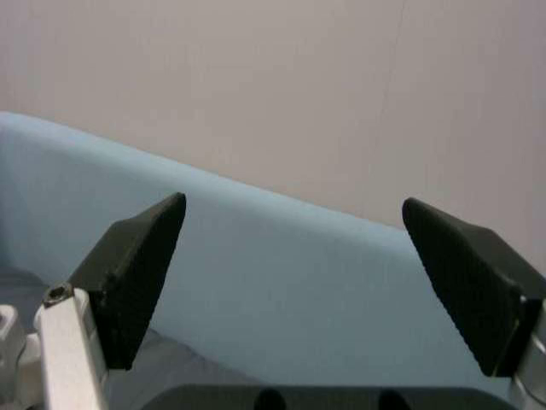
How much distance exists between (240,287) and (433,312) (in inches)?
19.20

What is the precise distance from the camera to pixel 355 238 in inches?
27.15

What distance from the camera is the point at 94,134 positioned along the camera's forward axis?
0.908 m

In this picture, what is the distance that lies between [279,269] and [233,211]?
0.167 meters

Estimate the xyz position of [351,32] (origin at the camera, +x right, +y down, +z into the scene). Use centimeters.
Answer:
(21.4, -34.2, 72.1)

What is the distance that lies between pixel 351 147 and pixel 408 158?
0.154 meters

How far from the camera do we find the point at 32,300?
2.443ft

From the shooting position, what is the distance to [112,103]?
88.2 centimetres

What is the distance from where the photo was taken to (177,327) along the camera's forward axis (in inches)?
31.63

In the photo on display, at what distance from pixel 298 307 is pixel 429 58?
1.920ft

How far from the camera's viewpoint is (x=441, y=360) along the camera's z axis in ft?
2.213

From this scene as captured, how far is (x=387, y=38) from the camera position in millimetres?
709

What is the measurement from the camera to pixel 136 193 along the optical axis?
781 millimetres

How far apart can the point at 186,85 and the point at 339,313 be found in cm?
65.1

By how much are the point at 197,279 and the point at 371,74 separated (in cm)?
63.1

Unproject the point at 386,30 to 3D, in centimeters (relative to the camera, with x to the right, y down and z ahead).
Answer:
(29.7, -33.8, 70.6)

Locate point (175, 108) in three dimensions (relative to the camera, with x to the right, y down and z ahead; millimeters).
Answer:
(-291, -223, 846)

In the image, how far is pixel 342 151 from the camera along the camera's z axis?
30.67 inches
